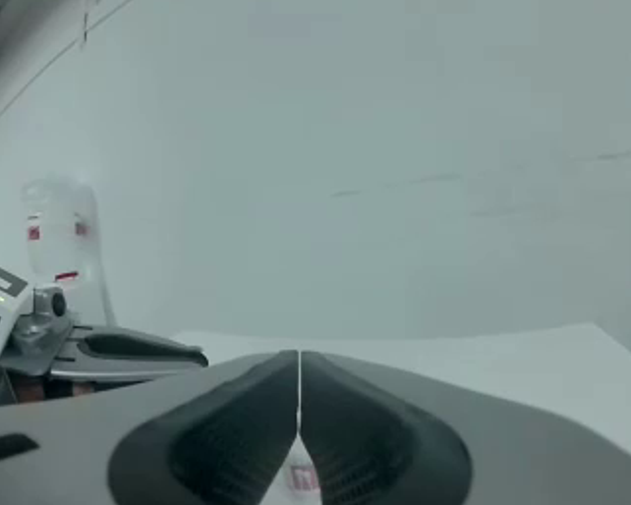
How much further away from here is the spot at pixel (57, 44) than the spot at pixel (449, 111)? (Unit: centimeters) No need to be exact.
45cm

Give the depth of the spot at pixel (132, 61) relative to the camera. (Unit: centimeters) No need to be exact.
95cm

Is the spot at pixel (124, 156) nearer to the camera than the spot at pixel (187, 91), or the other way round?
The spot at pixel (187, 91)

